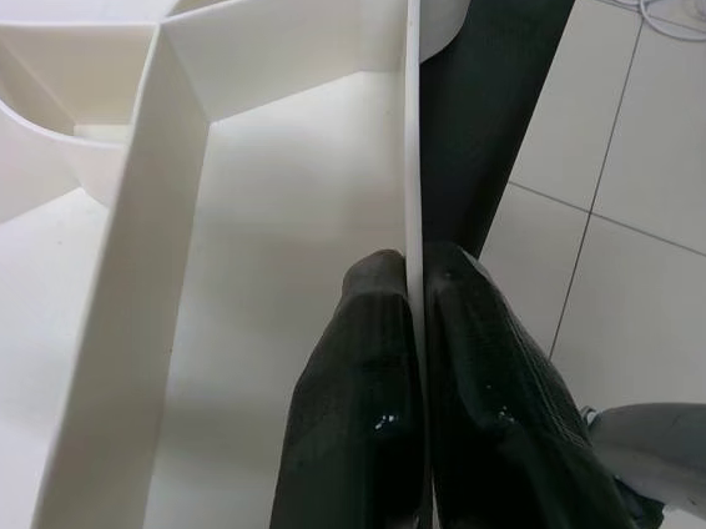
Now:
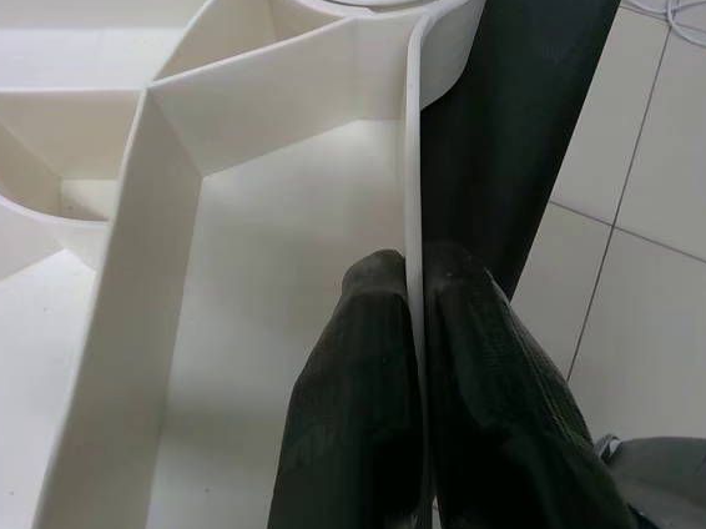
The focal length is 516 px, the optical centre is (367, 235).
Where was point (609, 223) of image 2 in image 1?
[586, 210]
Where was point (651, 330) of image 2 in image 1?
[628, 313]
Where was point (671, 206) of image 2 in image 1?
[646, 193]
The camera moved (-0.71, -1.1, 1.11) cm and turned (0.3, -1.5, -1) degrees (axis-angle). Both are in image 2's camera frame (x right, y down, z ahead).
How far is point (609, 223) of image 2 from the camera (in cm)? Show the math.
Same point in image 1: (586, 210)
Lens distortion: small
Corrected for the turn = (586, 210) rotated by (-0.3, 1.5, 1) degrees = (602, 216)
Disparity in x = 602 - 609 = -7 px, too small to triangulate
Estimated depth ~ 89.2 cm
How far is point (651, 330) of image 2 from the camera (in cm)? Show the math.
Same point in image 1: (628, 313)
Lens distortion: small
Corrected for the turn = (628, 313) rotated by (-0.3, 1.5, 1) degrees = (644, 322)
Disparity in y = 322 - 330 = -8 px, too small to triangulate
Estimated depth ~ 82.8 cm
